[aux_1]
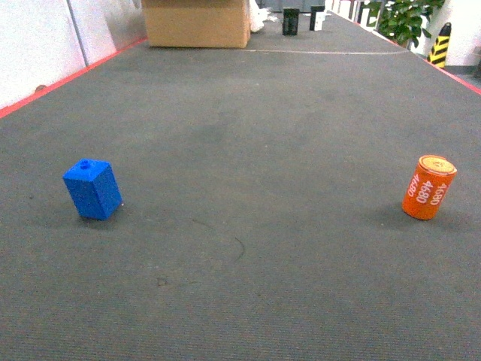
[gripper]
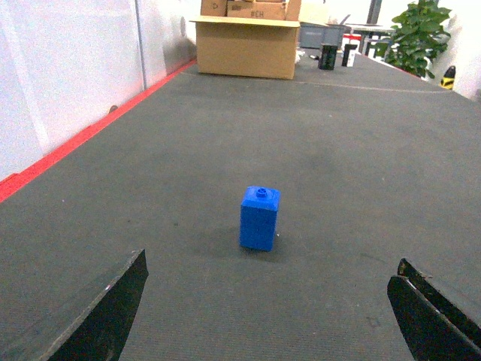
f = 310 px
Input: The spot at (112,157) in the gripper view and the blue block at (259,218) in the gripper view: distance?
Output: about 40.4 cm
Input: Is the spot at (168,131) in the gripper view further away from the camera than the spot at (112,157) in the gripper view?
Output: yes
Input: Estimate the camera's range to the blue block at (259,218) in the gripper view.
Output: about 38.2 cm
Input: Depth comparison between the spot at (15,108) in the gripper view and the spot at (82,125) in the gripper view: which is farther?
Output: the spot at (82,125) in the gripper view
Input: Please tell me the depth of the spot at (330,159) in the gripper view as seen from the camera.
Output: about 67.4 cm
